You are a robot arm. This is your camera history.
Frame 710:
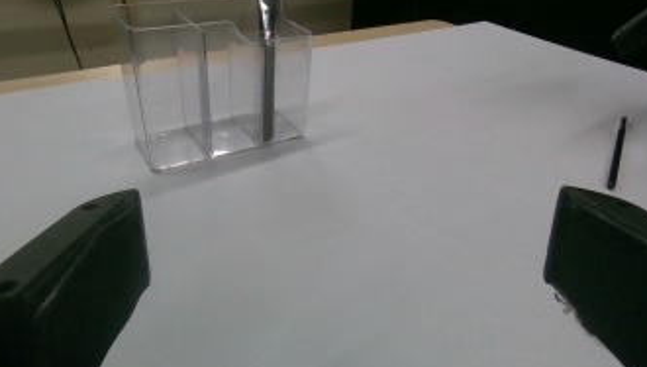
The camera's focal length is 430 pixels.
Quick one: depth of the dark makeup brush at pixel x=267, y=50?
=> 29.0 centimeters
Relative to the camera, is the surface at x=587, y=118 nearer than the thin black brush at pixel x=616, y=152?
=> No
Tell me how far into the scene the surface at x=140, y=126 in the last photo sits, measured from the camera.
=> 28.3 centimeters
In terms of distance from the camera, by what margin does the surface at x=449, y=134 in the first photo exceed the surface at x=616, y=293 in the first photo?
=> 30.6 centimeters
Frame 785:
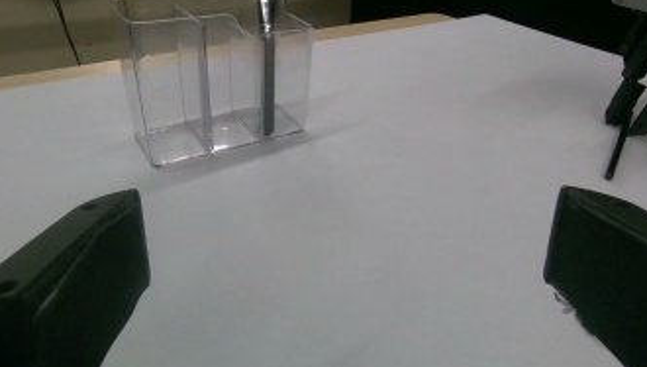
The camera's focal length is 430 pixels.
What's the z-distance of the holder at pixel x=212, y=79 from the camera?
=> 27.8 centimeters
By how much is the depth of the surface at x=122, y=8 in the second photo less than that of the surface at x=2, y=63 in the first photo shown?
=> 93.7 centimeters
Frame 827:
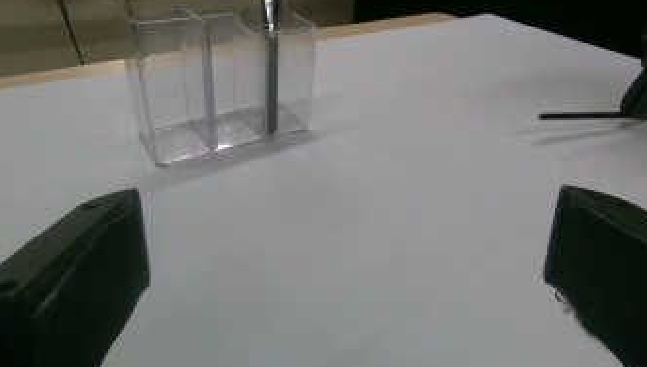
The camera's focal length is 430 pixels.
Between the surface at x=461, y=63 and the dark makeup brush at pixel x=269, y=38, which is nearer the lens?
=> The dark makeup brush at pixel x=269, y=38
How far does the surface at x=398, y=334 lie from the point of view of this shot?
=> 20.3 centimeters
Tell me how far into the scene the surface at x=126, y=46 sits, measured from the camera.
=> 26.9 centimeters
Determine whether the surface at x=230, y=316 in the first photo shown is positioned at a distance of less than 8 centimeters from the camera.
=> No
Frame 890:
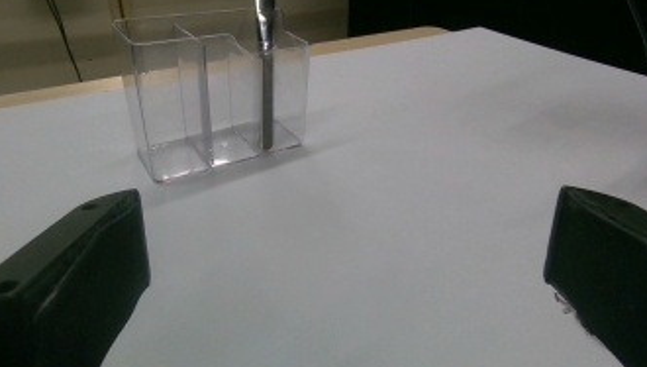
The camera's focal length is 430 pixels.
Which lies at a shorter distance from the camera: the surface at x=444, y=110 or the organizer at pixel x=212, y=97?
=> The organizer at pixel x=212, y=97
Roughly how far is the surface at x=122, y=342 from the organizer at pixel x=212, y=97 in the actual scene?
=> 16.2 centimeters
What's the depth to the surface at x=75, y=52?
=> 131.5 centimeters
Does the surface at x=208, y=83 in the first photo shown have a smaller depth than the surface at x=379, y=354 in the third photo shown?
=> No
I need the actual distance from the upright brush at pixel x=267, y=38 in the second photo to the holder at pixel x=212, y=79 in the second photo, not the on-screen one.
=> 4.7 centimeters
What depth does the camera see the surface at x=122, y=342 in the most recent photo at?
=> 19.6 centimeters
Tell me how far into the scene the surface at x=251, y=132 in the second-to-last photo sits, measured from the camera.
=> 31.9 centimeters
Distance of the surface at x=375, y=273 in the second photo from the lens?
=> 23.3 centimeters
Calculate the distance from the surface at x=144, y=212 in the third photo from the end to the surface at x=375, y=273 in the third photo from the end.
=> 14.3 centimeters
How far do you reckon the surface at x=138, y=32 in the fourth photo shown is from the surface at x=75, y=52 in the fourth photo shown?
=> 126.8 centimeters
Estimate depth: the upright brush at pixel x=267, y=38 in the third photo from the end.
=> 28.5 centimeters
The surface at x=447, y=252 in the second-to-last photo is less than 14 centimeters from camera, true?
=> No
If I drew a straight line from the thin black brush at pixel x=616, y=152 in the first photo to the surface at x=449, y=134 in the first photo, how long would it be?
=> 14.0 centimeters
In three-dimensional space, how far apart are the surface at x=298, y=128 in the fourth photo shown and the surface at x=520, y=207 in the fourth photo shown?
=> 17.6 centimeters
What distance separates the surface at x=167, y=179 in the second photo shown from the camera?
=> 28.5 centimeters
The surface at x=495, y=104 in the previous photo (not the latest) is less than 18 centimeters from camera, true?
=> No
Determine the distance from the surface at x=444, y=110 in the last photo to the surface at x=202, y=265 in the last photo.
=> 30.2 centimeters
